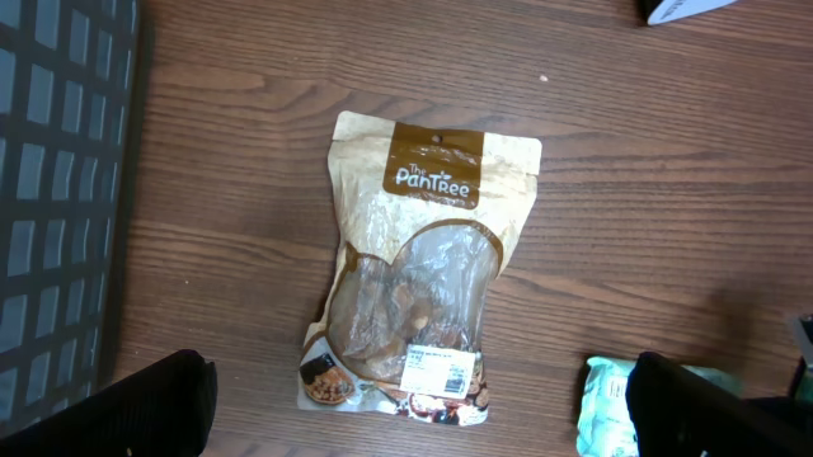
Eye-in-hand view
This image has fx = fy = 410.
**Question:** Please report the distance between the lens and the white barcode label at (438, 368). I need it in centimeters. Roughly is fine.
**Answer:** 30cm

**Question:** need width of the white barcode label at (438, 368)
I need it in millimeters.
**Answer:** 49mm

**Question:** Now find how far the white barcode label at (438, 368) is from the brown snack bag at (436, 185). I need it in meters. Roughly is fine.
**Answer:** 0.13m

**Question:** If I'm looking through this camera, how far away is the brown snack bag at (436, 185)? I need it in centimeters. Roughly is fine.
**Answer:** 30cm

